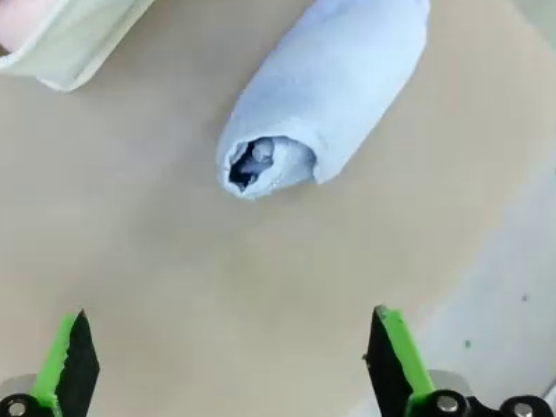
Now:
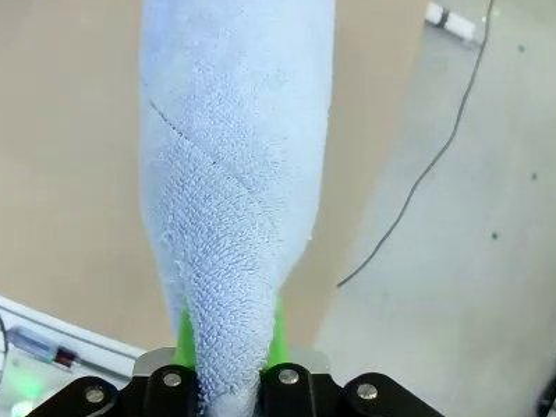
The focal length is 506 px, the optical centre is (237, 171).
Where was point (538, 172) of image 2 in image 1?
[529, 295]
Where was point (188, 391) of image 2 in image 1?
on the gripper
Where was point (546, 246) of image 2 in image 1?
[512, 366]
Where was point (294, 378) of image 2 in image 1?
on the gripper
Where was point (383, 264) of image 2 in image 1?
hidden
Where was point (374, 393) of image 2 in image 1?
on the gripper
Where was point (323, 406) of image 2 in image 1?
on the gripper
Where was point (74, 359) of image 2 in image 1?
out of view
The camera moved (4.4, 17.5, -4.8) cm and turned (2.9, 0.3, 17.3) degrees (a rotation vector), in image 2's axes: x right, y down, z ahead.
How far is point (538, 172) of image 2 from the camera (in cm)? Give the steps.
Match in image 1: (529, 295)
Lens distortion: too large to triangulate
Depth by eye ~ 146.7 cm
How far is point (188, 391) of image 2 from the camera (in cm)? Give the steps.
Match in image 1: it moves with the camera, so can't triangulate
Depth by eye ~ 10.0 cm
